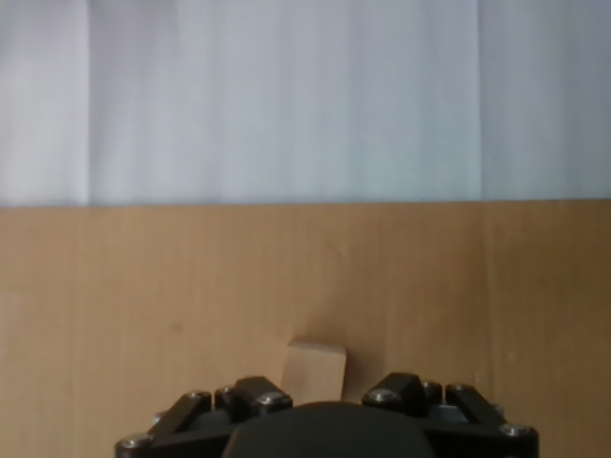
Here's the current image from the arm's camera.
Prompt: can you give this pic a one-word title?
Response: reaching

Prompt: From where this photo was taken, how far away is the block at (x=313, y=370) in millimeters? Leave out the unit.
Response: 275

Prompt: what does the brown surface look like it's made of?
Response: cardboard

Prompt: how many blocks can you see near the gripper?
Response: just one

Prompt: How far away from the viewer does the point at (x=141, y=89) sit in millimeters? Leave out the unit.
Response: 326

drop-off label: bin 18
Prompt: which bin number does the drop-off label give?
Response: the label says bin 18.

